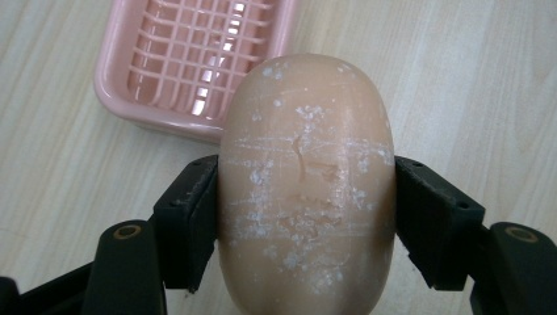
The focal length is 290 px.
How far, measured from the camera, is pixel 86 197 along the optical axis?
159mm

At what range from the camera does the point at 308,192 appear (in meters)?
0.07

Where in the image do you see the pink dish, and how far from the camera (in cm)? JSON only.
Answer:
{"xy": [191, 64], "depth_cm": 15.0}

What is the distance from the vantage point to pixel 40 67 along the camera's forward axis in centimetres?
16.5

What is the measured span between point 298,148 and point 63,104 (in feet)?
0.52

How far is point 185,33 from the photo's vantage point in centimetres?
15.2

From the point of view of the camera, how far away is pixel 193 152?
0.526 ft

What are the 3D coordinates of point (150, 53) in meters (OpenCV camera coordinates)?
(-0.067, -0.055, 0.148)

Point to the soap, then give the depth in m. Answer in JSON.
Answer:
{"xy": [305, 190], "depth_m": 0.073}

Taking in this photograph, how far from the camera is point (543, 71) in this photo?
16.4 cm

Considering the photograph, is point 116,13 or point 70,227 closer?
point 116,13

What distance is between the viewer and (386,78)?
164mm

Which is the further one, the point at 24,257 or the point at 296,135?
the point at 24,257

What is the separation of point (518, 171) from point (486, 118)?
0.03 meters

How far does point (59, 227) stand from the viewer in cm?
15.8

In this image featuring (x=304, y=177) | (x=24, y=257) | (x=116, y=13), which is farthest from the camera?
(x=24, y=257)

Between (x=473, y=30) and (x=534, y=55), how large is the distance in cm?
3.7

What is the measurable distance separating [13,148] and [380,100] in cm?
19.7

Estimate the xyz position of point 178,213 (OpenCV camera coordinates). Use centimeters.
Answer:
(-2.3, 1.3, 6.5)
